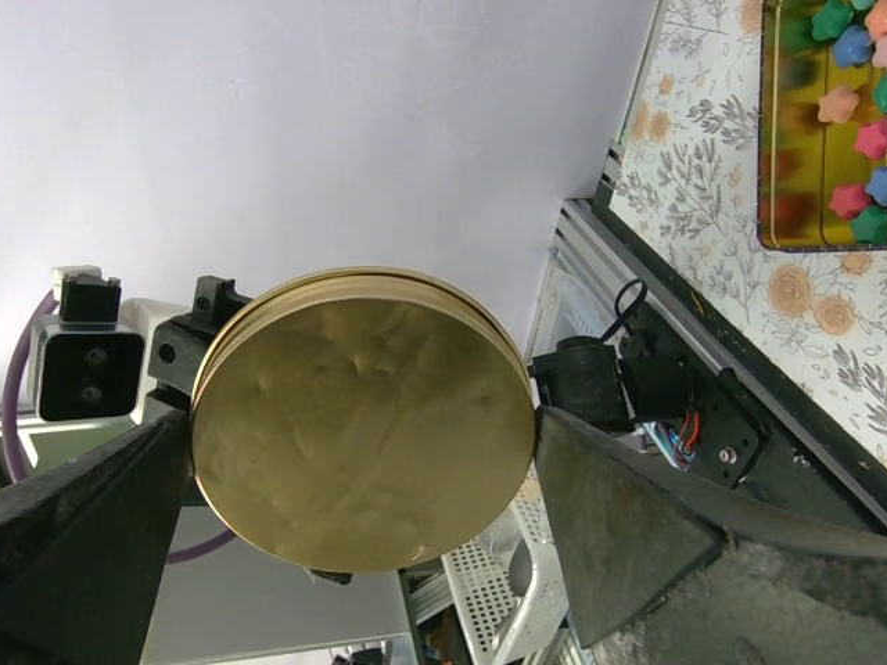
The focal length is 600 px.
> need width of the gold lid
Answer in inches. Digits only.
3.1
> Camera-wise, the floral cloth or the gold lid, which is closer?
gold lid
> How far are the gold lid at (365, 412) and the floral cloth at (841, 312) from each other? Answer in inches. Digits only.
16.6
